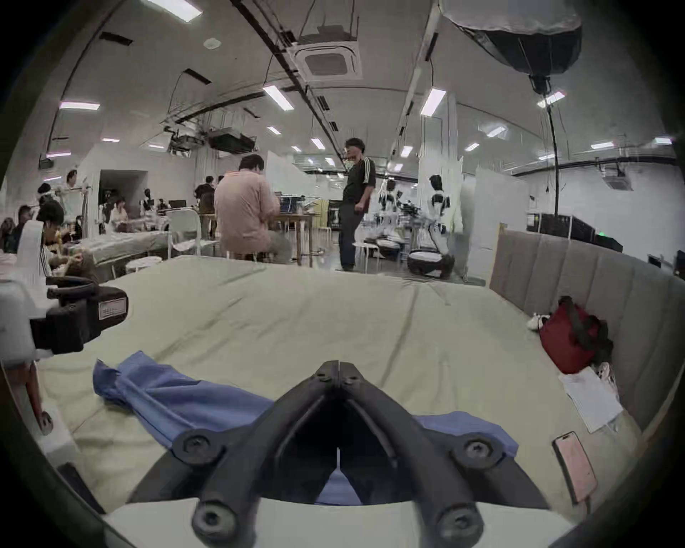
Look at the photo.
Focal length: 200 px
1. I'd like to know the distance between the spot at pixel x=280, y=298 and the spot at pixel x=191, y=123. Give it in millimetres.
7950 millimetres or so.
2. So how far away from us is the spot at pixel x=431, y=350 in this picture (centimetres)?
Looks like 44.4 centimetres.
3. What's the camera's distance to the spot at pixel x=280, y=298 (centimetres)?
The camera is 66.5 centimetres from the spot at pixel x=280, y=298.
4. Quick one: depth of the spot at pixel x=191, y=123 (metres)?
The depth is 4.284 metres.
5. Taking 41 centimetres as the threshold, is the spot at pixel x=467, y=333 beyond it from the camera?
Yes.
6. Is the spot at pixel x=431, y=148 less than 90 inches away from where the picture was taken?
No.
